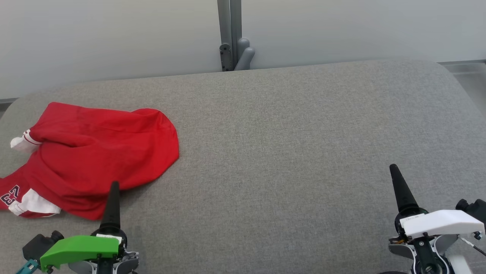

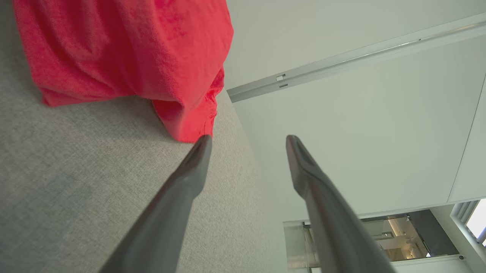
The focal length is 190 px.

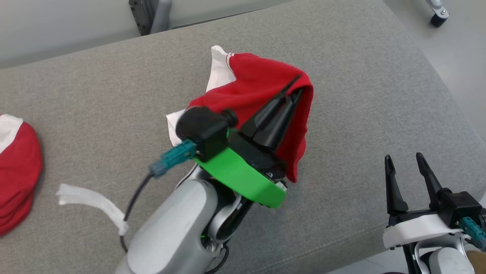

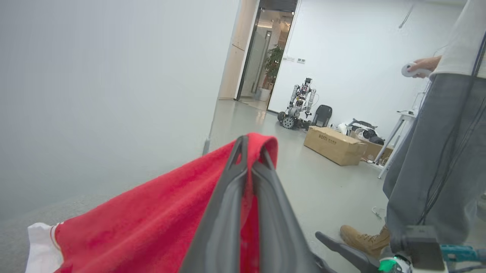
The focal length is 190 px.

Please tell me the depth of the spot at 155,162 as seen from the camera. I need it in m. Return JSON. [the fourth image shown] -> {"value_m": 0.904}
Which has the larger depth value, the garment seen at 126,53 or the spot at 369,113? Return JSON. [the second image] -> {"value": "spot at 369,113"}
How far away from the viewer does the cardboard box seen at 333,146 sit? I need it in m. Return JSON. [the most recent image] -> {"value_m": 2.012}
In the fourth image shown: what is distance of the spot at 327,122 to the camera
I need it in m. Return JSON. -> {"value_m": 3.231}
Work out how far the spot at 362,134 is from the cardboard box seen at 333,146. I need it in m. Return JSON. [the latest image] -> {"value_m": 1.152}
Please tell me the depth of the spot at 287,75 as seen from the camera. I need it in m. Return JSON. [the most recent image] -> {"value_m": 3.448}
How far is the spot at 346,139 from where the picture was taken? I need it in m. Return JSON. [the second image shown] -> {"value_m": 0.855}
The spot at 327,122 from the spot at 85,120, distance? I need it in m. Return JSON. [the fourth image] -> {"value_m": 3.316}
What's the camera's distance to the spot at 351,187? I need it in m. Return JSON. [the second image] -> {"value_m": 1.026}
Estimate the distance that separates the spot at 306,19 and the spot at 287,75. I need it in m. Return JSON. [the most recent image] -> {"value_m": 0.964}
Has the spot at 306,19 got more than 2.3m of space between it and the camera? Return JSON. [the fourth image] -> {"value": true}
